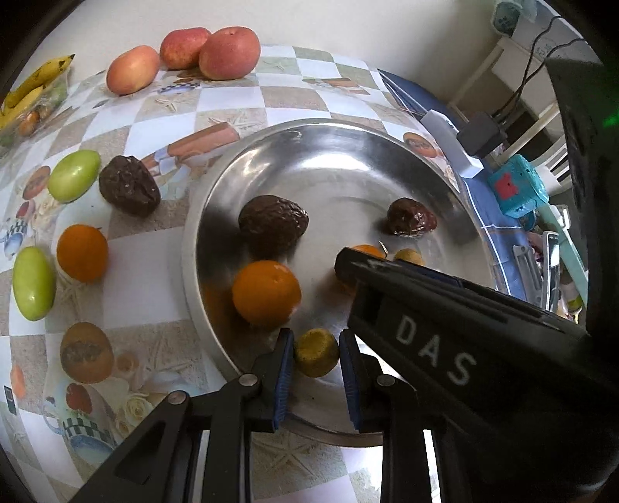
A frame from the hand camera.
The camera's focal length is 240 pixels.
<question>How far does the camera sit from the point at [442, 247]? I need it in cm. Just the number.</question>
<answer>19.5</answer>
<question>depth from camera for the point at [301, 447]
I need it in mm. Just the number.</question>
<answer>114</answer>
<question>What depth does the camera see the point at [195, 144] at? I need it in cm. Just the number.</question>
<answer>15.5</answer>
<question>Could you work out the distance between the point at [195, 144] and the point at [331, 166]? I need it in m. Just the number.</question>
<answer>0.115</answer>
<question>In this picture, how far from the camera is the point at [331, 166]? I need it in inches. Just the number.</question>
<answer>7.2</answer>
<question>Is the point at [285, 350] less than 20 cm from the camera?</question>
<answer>yep</answer>
